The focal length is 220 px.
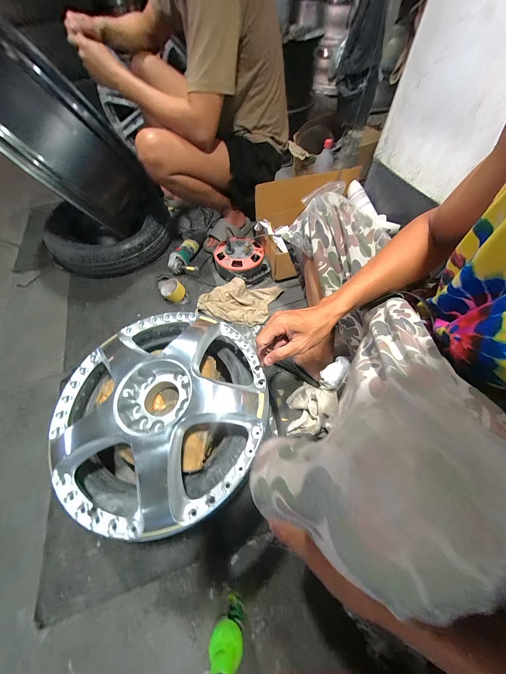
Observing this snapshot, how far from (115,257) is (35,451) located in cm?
70.9

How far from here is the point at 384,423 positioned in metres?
0.15

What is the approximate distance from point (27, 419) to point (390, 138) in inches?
57.63

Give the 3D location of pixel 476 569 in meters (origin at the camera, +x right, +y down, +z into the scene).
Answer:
(0.108, 0.112, 0.105)

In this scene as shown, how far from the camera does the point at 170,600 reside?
0.47 meters

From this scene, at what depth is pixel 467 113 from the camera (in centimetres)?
52.1

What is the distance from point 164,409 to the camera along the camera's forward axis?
0.50 meters

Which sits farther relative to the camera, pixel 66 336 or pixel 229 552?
pixel 66 336

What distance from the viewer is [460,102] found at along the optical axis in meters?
0.53

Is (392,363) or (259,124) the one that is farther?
(259,124)

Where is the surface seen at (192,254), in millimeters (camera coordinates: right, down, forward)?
(-276, -377, 996)

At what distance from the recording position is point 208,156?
72.7cm

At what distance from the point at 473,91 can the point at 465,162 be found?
13.6cm

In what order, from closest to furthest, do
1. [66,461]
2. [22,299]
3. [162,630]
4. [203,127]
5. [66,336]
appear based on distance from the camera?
[66,461] < [162,630] < [203,127] < [66,336] < [22,299]

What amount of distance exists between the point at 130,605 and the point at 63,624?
13.4 cm

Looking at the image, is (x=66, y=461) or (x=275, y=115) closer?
(x=66, y=461)

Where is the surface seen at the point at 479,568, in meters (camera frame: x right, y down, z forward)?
(0.109, 0.112, 0.106)

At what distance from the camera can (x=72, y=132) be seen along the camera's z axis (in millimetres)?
661

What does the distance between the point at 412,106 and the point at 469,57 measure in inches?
5.90

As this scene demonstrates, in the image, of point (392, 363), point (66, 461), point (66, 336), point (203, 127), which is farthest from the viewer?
point (66, 336)

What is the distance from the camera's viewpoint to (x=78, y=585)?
0.48 meters

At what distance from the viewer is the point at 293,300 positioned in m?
0.87

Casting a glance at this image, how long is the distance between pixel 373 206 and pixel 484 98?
37.8 cm
